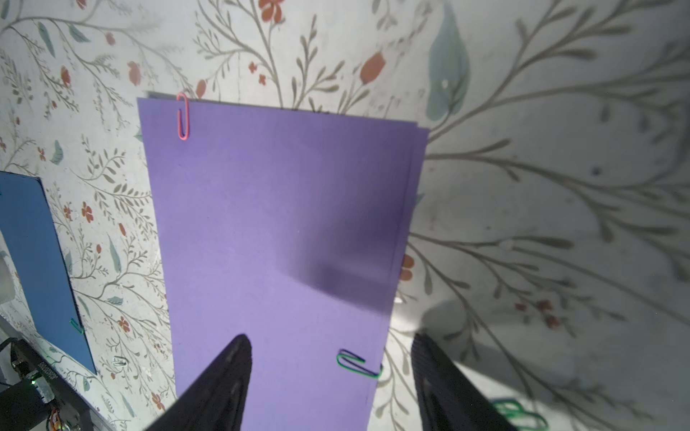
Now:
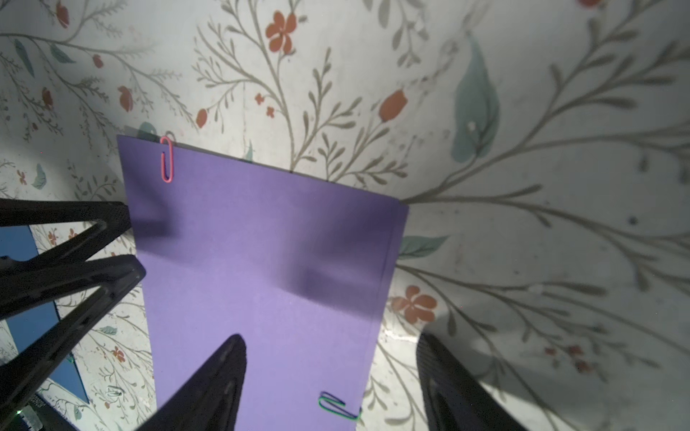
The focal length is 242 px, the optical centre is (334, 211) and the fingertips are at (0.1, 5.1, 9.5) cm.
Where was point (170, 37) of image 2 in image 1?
[174, 13]
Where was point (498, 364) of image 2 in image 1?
[472, 322]
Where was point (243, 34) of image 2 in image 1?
[238, 6]
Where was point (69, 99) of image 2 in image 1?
[85, 76]
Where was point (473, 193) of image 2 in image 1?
[446, 150]
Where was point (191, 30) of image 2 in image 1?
[192, 4]
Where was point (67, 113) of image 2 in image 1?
[83, 90]
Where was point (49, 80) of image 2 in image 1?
[67, 60]
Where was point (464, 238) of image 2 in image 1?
[439, 195]
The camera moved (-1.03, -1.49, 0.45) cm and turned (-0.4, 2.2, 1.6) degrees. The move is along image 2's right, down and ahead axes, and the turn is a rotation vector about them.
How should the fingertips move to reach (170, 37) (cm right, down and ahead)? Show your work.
Same point in image 1: (174, 13)
Lens distortion: small
Without the rotation = (174, 13) rotated by (0.4, -2.2, -1.6) degrees = (154, 10)
Disparity in y = 10 - 37 = -27 px
Pixels from centre = 10 - 211 = -201 px
Depth = (focal length * move down - pixels from centre * move ahead) / disparity = (242 * (-1.49) - (-201) * 0.45) / (-27) = (-360.58 - (-90.45)) / (-27) = -270.13 / (-27) = 10.0 cm
Right of the camera ~ -6.8 cm
Down from the camera ~ -6.7 cm
From the fingertips = (right, down, depth) - fingertips = (-6.8, -6.7, 10.0) - (0.1, 5.1, 9.5) = (-6.9, -11.8, 0.5) cm
Between the fingers? no
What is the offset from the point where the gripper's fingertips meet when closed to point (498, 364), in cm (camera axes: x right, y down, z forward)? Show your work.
Same point in image 1: (472, 322)
Lens distortion: small
Without the rotation = (472, 322) rotated by (0.4, -2.2, -1.6) degrees = (462, 314)
Disparity in y = 314 - 364 = -50 px
Pixels from centre = 314 - 211 = 103 px
Depth = (focal length * move down - pixels from centre * move ahead) / disparity = (242 * (-1.49) - 103 * 0.45) / (-50) = (-360.58 - 46.35) / (-50) = -406.93 / (-50) = 8.1 cm
Right of the camera ~ 5.6 cm
Down from the camera ~ 4.8 cm
From the fingertips = (right, down, depth) - fingertips = (5.6, 4.8, 8.1) - (0.1, 5.1, 9.5) = (5.5, -0.3, -1.4) cm
Between the fingers? no
